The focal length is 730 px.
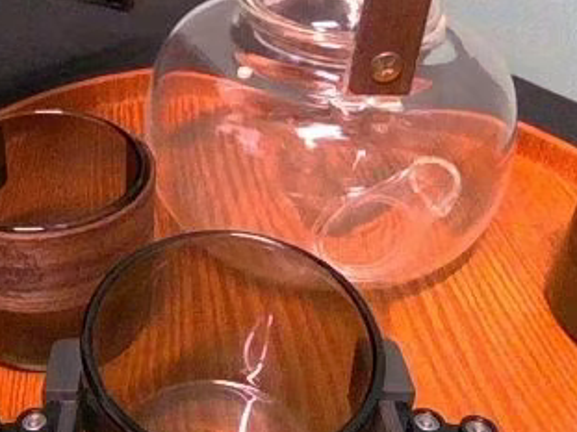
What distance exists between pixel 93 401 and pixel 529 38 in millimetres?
371

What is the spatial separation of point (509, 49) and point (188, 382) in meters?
0.333

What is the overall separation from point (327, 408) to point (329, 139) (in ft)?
0.278

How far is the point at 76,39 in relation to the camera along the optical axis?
1.415ft

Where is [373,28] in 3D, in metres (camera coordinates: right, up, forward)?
(0.025, 0.054, 0.212)

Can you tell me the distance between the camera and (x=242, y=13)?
0.259 meters

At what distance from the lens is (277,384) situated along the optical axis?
204 millimetres

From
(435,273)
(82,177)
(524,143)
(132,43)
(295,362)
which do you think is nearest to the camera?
(295,362)

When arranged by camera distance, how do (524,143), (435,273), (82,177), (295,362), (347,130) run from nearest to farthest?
(295,362)
(347,130)
(82,177)
(435,273)
(524,143)

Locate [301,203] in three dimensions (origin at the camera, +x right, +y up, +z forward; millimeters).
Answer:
(4, 5, 241)

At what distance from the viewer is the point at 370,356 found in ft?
0.574

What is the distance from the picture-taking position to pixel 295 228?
245 millimetres

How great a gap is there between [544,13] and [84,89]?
0.267 m

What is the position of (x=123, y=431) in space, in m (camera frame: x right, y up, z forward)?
(-0.035, -0.045, 0.155)

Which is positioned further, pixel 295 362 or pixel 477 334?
pixel 477 334

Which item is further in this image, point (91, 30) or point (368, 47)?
point (91, 30)

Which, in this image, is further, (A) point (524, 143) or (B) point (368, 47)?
(A) point (524, 143)

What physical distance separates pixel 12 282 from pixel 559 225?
22.5 cm

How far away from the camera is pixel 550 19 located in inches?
16.99

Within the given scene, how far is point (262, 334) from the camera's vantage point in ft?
0.661

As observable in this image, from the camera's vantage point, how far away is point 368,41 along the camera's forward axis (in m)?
0.215

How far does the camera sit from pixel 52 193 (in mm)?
264

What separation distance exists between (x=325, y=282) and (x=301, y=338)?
18 millimetres
